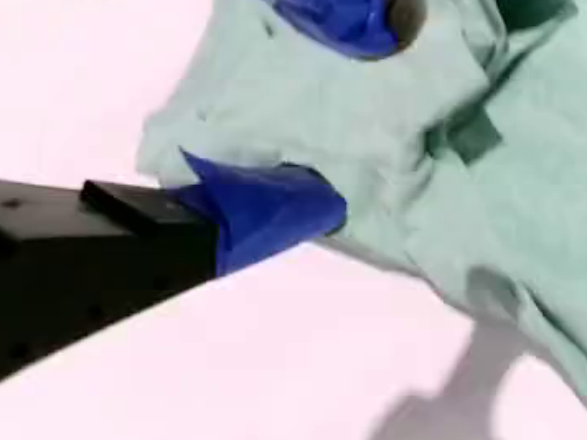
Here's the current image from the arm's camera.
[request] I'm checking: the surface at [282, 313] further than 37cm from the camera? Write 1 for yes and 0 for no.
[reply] 0
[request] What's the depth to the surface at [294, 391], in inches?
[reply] Depth: 7.9in.
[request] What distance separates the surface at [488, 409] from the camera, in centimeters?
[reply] 16.3cm, roughly.
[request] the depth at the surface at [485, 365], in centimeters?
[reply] It's 16.6cm away.
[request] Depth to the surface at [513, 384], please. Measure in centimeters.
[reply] I'd say 16.0cm.
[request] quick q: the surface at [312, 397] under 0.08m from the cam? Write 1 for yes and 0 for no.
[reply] 0
